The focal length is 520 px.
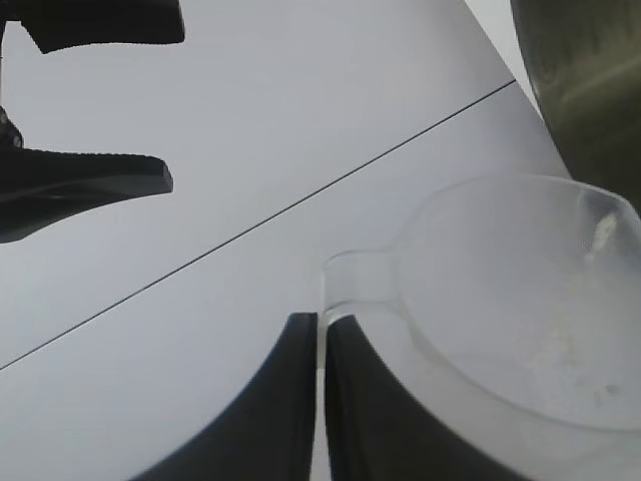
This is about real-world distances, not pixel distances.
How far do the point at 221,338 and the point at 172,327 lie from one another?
2.21 inches

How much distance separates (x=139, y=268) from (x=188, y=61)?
0.239 metres

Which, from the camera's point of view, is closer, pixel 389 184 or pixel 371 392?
pixel 371 392

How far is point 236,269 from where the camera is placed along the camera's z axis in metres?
0.550

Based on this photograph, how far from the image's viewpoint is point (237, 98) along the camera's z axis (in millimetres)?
577

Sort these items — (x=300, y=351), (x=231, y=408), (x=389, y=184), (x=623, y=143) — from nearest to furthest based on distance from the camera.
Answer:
(x=231, y=408) < (x=300, y=351) < (x=623, y=143) < (x=389, y=184)

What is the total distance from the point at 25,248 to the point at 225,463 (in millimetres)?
624

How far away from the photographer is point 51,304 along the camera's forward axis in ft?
1.910

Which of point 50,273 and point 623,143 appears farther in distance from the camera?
point 50,273

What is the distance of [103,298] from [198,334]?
0.389 feet

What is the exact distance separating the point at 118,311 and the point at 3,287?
0.146 meters

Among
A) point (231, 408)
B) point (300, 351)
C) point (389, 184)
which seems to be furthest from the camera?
point (389, 184)

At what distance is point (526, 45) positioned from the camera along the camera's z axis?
200 mm

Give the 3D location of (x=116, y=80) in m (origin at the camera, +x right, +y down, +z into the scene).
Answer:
(-0.243, -0.169, 0.602)

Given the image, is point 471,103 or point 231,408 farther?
point 471,103

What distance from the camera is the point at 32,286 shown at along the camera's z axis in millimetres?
588

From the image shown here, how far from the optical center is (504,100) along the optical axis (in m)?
0.532

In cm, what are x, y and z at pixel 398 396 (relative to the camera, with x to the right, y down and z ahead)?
(1.2, 2.8, 8.5)

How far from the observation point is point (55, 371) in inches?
22.42

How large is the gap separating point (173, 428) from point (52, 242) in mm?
249

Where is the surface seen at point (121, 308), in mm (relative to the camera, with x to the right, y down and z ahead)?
(-223, 88, 566)

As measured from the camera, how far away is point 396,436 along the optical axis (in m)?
0.071

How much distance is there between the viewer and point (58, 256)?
1.924ft
